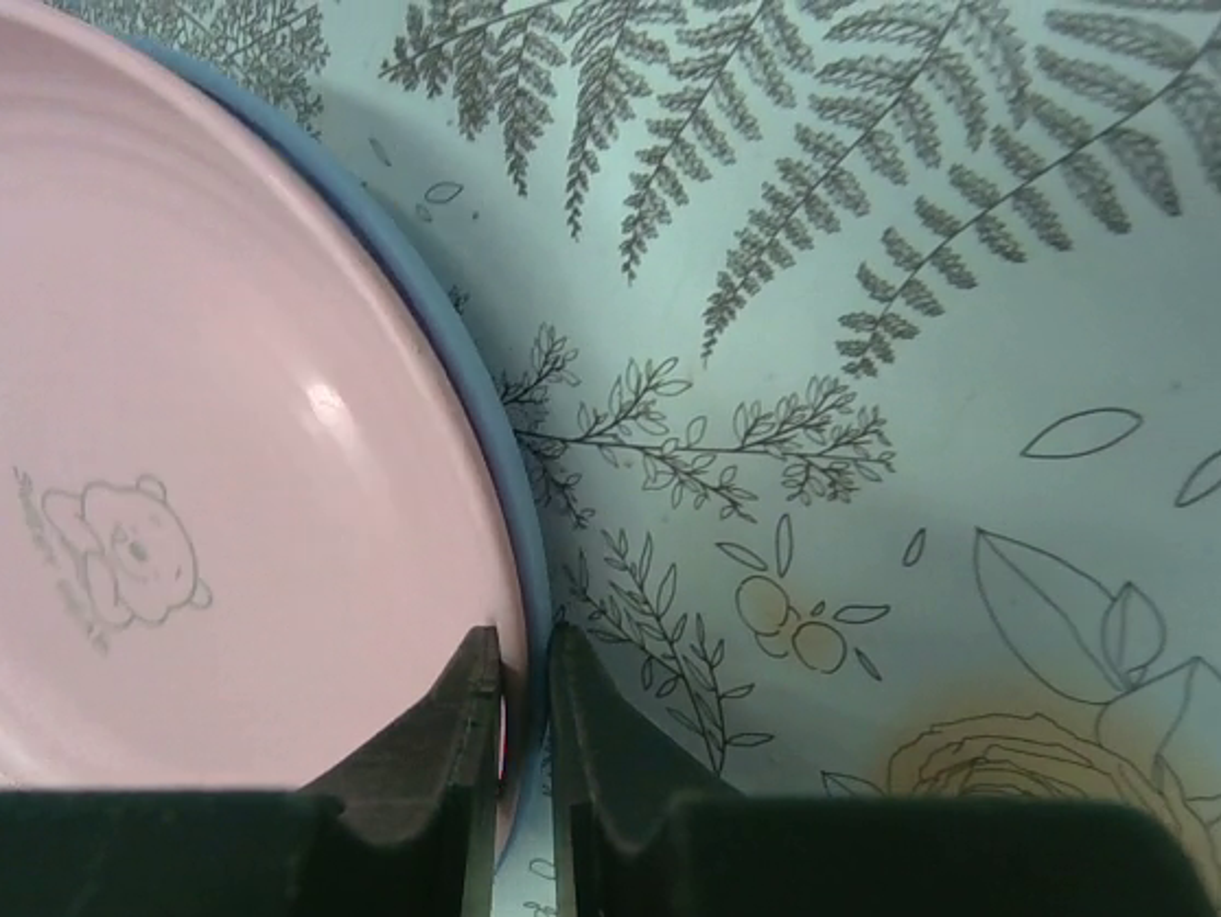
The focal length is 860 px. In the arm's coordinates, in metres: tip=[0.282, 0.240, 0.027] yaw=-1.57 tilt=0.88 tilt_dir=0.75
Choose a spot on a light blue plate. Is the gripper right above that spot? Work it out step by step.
Light blue plate: at (342, 191)
Where the gripper would land: (575, 622)
Error right in the picture: about -0.006 m
Error up in the picture: about 0.072 m
Picture right, in the arm's axes = (cos(yaw), sin(yaw)) = (cos(-1.57), sin(-1.57)) = (0.001, -1.000)
Picture up, in the arm's axes = (-sin(yaw), cos(yaw)) = (1.000, 0.001)
Move = error right * picture right + error up * picture up = -0.006 * (0.001, -1.000) + 0.072 * (1.000, 0.001) = (0.072, 0.006) m
Target = tip + move = (0.282, 0.240) + (0.072, 0.006) = (0.354, 0.246) m
Distance to move = sqrt(0.072^2 + 0.006^2) = 0.072 m
Lined up (within 0.02 m)? 0.072 >= 0.02, so no
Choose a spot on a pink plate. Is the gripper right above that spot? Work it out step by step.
Pink plate: at (171, 530)
Where the gripper would land: (575, 622)
Error right in the picture: about -0.076 m
Error up in the picture: about 0.012 m
Picture right, in the arm's axes = (cos(yaw), sin(yaw)) = (cos(-1.57), sin(-1.57)) = (0.001, -1.000)
Picture up, in the arm's axes = (-sin(yaw), cos(yaw)) = (1.000, 0.001)
Move = error right * picture right + error up * picture up = -0.076 * (0.001, -1.000) + 0.012 * (1.000, 0.001) = (0.012, 0.076) m
Target = tip + move = (0.282, 0.240) + (0.012, 0.076) = (0.294, 0.316) m
Distance to move = sqrt(0.012^2 + 0.076^2) = 0.077 m
Lined up (within 0.02 m)? 0.077 >= 0.02, so no
